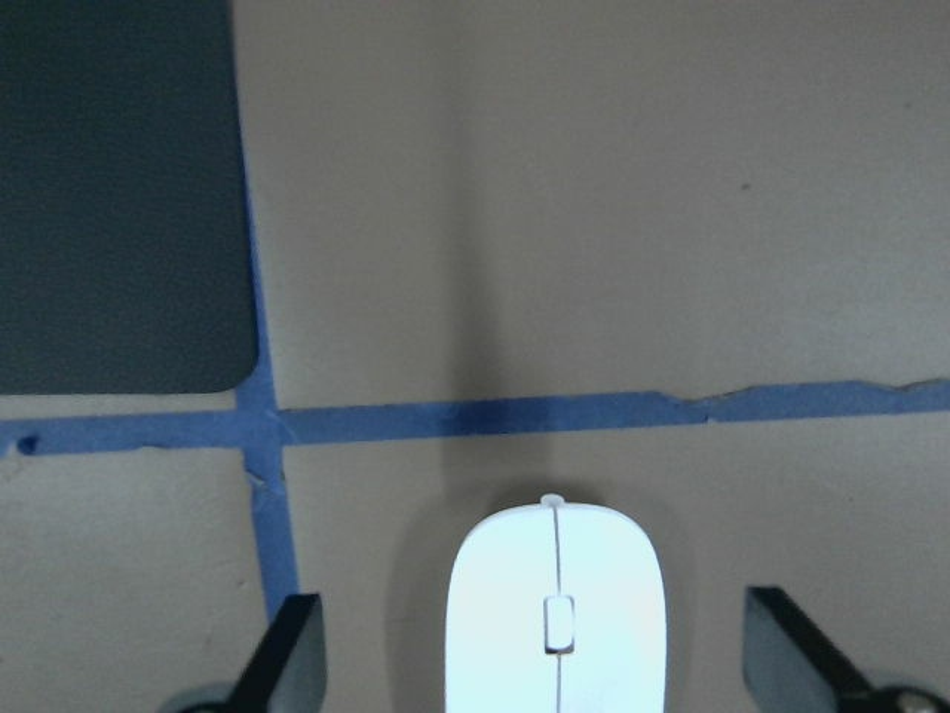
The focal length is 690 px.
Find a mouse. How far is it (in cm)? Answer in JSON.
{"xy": [555, 609], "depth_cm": 17.1}
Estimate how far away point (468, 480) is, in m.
0.182
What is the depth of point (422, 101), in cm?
15.4
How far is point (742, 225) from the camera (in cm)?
16.5
